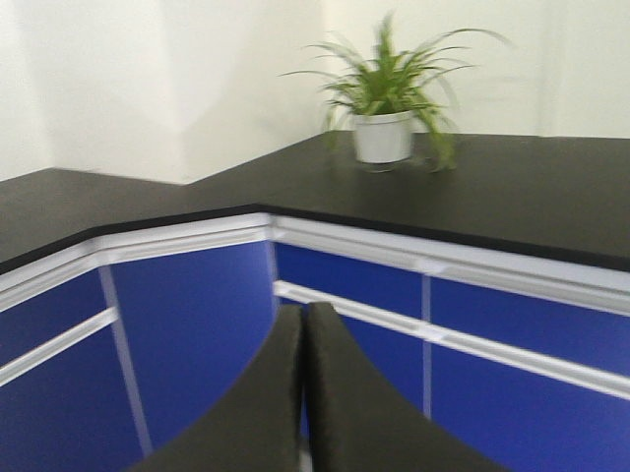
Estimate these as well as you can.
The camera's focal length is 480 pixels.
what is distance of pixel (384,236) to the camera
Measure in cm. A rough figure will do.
93cm

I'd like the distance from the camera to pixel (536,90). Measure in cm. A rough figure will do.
135cm

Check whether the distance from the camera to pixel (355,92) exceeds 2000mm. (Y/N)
N

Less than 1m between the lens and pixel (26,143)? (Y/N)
N

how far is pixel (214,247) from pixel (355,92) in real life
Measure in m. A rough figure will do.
0.55m

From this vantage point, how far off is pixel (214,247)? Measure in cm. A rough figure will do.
110cm

